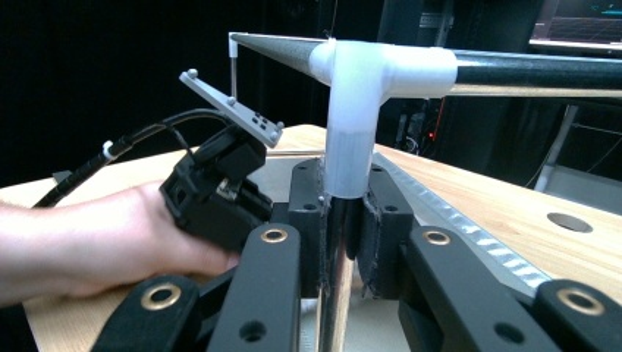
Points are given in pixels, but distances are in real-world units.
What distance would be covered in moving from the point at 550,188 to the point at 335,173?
179.9 cm

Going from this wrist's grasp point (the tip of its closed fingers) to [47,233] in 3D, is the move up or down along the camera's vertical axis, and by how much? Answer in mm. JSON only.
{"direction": "down", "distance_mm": 31}

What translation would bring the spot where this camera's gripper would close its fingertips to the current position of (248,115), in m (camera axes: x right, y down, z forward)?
(-0.049, -0.047, 0.099)

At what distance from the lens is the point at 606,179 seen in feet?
4.54

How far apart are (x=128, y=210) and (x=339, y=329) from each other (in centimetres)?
18.4

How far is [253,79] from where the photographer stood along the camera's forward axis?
148.8cm

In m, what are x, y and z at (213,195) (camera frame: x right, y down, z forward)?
(-0.063, 0.013, 0.209)

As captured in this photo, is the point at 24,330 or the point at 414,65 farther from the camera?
the point at 24,330

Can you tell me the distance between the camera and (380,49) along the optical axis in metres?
0.07

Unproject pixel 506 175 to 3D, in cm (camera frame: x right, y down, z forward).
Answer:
(109.0, -0.3, 175.9)

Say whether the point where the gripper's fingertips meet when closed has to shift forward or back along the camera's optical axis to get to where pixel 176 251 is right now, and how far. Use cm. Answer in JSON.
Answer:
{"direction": "forward", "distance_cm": 10.7}

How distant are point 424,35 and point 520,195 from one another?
5.316ft

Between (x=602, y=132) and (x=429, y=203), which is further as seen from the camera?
(x=602, y=132)

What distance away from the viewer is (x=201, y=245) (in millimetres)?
225

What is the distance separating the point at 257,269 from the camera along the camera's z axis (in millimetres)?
62

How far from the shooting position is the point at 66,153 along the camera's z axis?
3.306 feet

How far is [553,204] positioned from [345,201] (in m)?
0.53

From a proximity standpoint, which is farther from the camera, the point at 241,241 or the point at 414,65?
the point at 241,241

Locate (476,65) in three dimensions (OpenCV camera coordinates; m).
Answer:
(0.040, -0.027, 0.077)

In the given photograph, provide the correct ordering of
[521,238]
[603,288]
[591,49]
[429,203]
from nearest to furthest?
[603,288] < [521,238] < [429,203] < [591,49]

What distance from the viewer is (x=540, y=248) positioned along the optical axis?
363 millimetres

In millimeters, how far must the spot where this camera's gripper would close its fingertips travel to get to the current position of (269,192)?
335

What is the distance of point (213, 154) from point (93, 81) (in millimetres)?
1043

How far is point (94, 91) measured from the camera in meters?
1.01

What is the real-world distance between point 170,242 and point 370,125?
0.19 m

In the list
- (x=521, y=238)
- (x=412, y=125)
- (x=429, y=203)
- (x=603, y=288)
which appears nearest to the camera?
(x=603, y=288)

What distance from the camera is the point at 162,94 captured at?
1.17 metres
